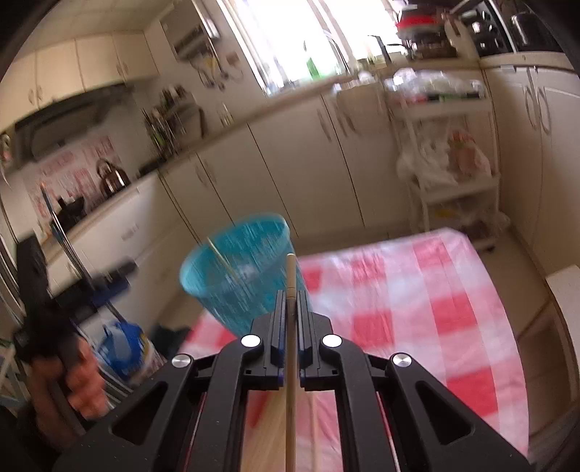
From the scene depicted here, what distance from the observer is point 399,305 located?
26.7cm

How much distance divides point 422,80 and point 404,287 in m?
0.607

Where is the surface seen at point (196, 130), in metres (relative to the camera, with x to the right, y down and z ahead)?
(-0.737, -0.872, 1.464)

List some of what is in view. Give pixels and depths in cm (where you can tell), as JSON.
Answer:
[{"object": "holder", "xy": [239, 276]}, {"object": "single wooden chopstick", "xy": [290, 283], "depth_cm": 13.6}]

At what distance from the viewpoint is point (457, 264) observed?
265mm

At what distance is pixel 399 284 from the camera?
293 mm

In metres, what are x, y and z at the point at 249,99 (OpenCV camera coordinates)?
(-0.295, -1.015, 1.325)

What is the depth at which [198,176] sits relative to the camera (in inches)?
47.14

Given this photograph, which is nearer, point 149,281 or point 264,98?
point 149,281

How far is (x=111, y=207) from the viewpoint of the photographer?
92.7cm

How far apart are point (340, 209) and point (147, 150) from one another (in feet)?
5.892

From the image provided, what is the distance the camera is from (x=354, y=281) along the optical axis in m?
0.340

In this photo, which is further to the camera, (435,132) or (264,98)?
(264,98)

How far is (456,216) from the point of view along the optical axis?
677 mm

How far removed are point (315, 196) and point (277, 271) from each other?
918 millimetres

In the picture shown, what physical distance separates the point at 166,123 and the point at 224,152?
923 millimetres

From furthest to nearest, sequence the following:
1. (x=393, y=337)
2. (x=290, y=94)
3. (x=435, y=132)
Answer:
(x=290, y=94), (x=435, y=132), (x=393, y=337)

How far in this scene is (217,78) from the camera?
4.136 ft
